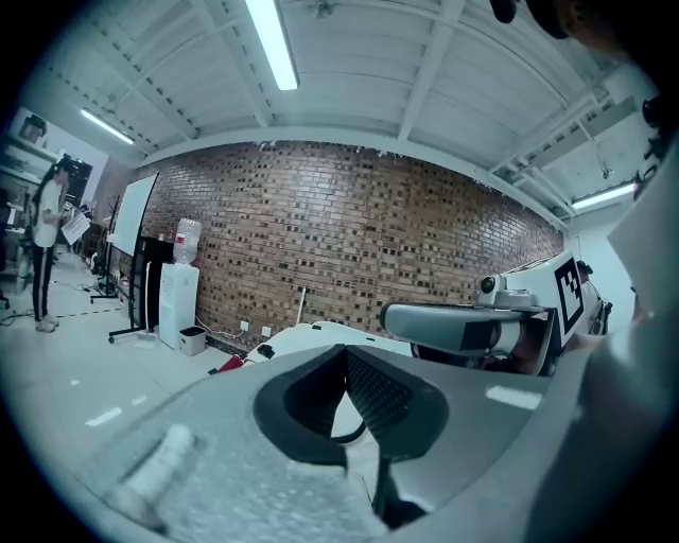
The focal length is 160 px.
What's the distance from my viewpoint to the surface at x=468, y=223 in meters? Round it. The camera is separated from the surface at x=468, y=223 by 1.4 m.
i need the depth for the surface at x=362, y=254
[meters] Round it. The surface at x=362, y=254 appears at a camera distance of 1.4 m.
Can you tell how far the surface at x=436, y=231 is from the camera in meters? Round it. Along the camera's viewing axis, the surface at x=436, y=231 is 1.4 m out.
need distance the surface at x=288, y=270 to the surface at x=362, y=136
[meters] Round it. Measured in 3D, the distance from the surface at x=288, y=270 to the surface at x=362, y=136 is 1.7 m.
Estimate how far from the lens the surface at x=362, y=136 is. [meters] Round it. The camera sees the surface at x=362, y=136 at a depth of 1.5 m.
